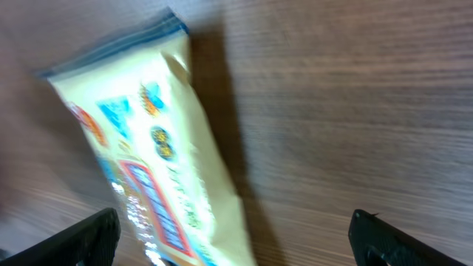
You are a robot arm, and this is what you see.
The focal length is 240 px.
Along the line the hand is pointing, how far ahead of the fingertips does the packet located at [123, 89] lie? Approximately 6 cm.
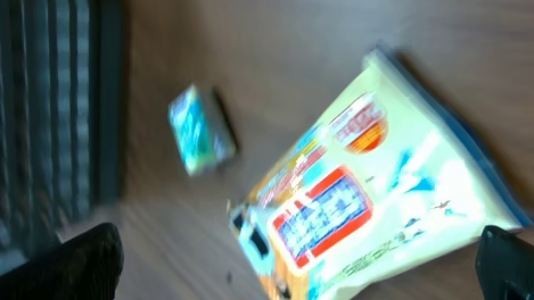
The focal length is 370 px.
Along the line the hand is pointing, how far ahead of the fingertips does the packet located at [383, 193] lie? Approximately 13 cm.
